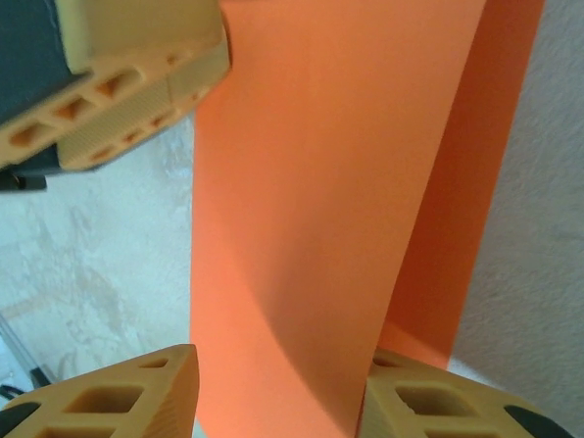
Measured only along the gripper's pointing direction, how far away from the fingertips is the orange sheet located at <319, 134>? Measure in cm. Answer in a sentence. For the fingertips to be even with the orange sheet located at <319, 134>, the arm must advance 2.6 cm.
As seen by the hand camera, should the hand move up or down to line up on the orange sheet located at <319, 134>? Answer in a sentence. Per the wrist feed, pointing the jaws at the orange sheet located at <319, 134> needs a move up.
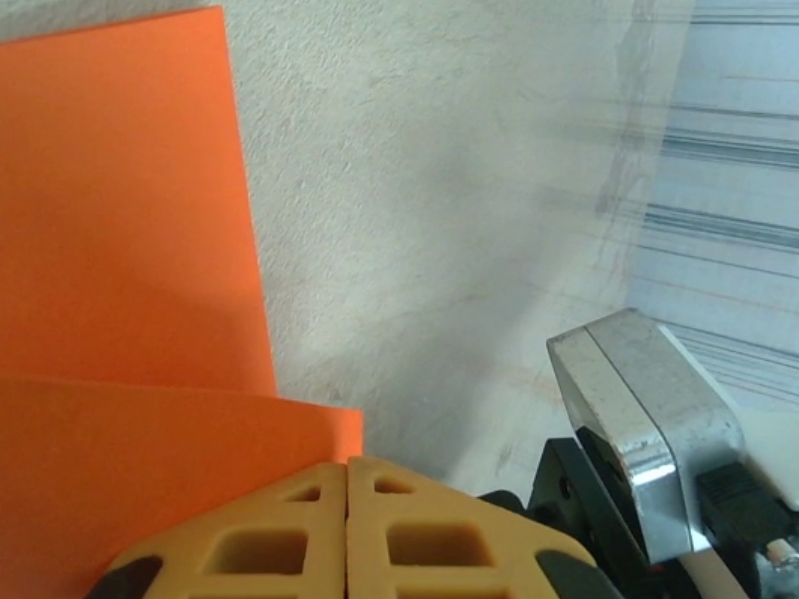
As seen by the hand camera, should the hand move up or down to line up on the orange sheet located at <59, 217>? Answer in a sentence. Per the wrist feed, pointing the jaws at the orange sheet located at <59, 217> needs a move up.
